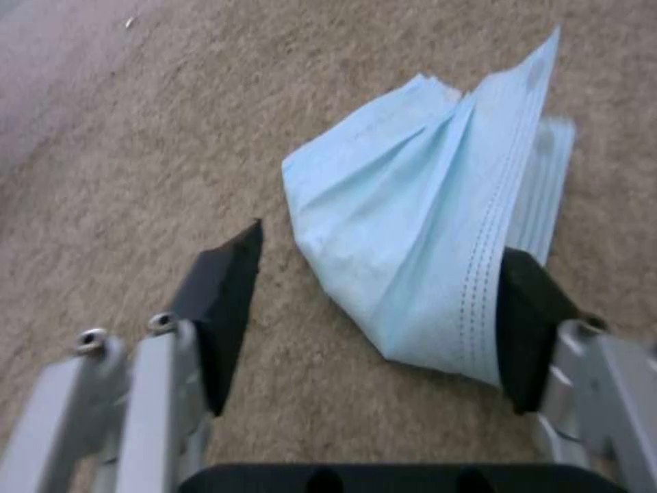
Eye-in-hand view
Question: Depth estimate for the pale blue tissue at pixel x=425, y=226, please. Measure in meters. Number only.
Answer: 0.117

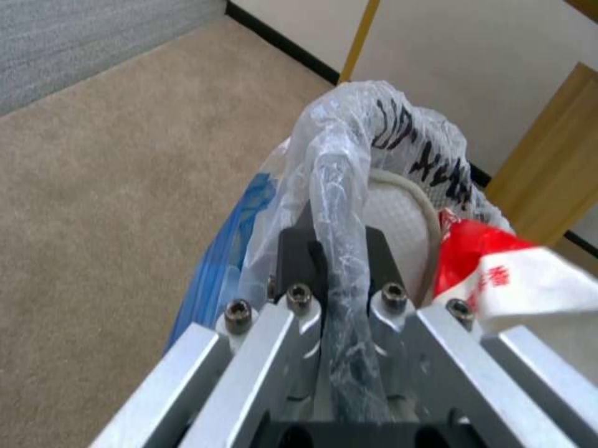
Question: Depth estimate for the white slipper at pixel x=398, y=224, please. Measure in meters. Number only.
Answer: 0.158

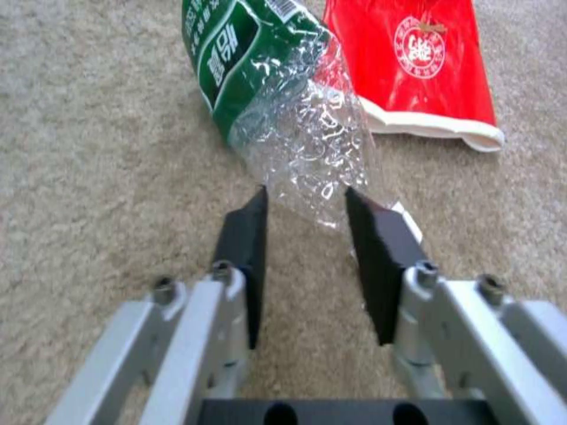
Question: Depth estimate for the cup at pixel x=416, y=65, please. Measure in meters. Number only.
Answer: 0.202

